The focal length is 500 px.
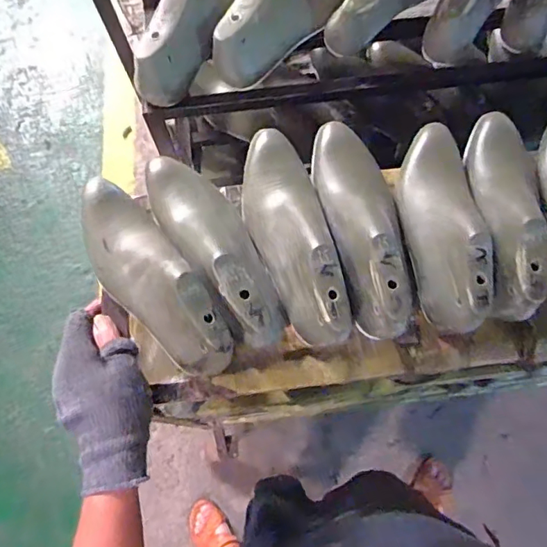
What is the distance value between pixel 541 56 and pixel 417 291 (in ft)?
1.619

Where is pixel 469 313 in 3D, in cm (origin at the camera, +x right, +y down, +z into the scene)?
(17.9, 3.6, 45.3)

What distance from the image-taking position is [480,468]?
1.381 m

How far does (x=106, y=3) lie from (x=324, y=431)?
1.193 metres

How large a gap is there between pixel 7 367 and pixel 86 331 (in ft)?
3.971

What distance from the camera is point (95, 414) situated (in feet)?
1.441

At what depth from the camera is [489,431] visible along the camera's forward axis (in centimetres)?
155.7

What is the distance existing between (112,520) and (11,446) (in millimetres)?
1227

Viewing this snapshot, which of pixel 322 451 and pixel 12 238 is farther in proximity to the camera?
pixel 12 238

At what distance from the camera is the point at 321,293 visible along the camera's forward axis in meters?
0.442

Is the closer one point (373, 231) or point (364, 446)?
point (373, 231)

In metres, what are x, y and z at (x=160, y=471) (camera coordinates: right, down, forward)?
(-0.324, 0.569, 1.418)

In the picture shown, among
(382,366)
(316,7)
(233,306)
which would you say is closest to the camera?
(233,306)

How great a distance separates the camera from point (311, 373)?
1.611 feet

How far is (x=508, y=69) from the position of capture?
0.783 m

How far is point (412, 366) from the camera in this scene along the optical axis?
49.3 centimetres

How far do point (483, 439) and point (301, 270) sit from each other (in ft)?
4.547

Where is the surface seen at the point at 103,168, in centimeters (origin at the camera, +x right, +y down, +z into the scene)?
(-58.2, -35.9, 169.3)

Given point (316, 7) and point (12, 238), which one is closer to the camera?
point (316, 7)

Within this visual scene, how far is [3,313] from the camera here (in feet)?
5.145

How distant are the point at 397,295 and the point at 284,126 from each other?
1.551 feet

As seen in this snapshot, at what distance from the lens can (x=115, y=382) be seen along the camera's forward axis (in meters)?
0.446

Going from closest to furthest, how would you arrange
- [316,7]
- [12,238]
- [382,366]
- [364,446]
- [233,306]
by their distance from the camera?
[233,306] < [382,366] < [316,7] < [364,446] < [12,238]
